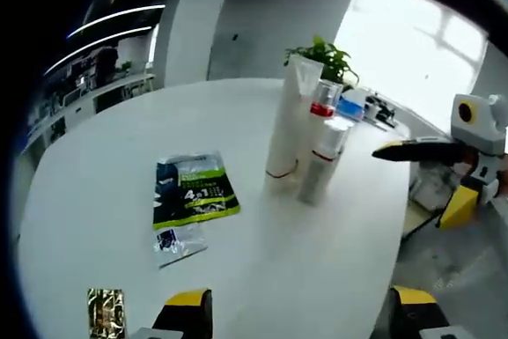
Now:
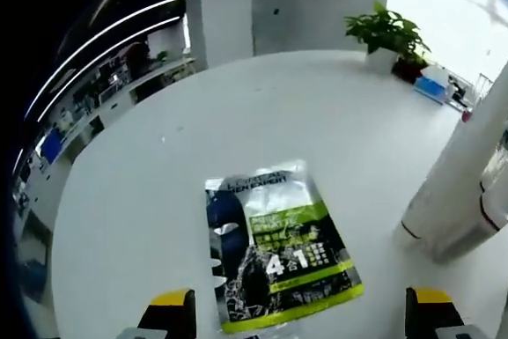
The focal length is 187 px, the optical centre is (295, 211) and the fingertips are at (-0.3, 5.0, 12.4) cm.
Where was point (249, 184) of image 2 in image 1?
[183, 160]
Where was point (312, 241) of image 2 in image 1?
[213, 186]
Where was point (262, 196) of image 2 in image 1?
[190, 165]
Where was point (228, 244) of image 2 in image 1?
[165, 187]
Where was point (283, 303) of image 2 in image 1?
[191, 212]
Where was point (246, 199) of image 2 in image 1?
[180, 167]
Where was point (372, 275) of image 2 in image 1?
[248, 203]
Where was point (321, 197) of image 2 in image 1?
[224, 167]
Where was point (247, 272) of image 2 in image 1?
[174, 198]
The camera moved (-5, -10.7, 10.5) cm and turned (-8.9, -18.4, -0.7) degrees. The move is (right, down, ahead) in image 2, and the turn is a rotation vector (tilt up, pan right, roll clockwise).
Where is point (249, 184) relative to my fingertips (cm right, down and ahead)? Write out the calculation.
Match in image 1: (183, 160)
Lens distortion: too large to triangulate
Depth by eye ≈ 19.8 cm
Right of the camera ≈ -5.0 cm
Down from the camera ≈ -3.0 cm
Offset = (right, down, depth) - fingertips = (-5.0, -3.0, 19.8) - (-0.3, 5.0, 12.4) = (-4.7, -8.0, 7.4) cm
Between the fingers? no
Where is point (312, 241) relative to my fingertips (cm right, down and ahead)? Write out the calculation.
Match in image 1: (213, 186)
Lens distortion: small
Without the rotation = (213, 186) rotated by (8.9, 18.4, 0.7) degrees = (277, 158)
Shift in y = 158 - 241 = -83 px
Pixels from centre = 158 - 211 = -53 px
Depth = (focal length × move down - pixels from centre × move ahead) / shift = (187 × (-10.7) - (-53) × 10.5) / (-83) = (-2000.9 - (-556.5)) / (-83) = -1444.4 / (-83) = 17.4 cm
Right of the camera = (x - centre x) × depth / focal length = (312 - 295) × 17.4 / 187 = 1.6 cm
Down from the camera = (y - centre y) × depth / focal length = (241 - 211) × 17.4 / 187 = 2.8 cm
Offset = (right, down, depth) - fingertips = (1.6, 2.8, 17.4) - (-0.3, 5.0, 12.4) = (1.9, -2.2, 5.0) cm
Between the fingers? no
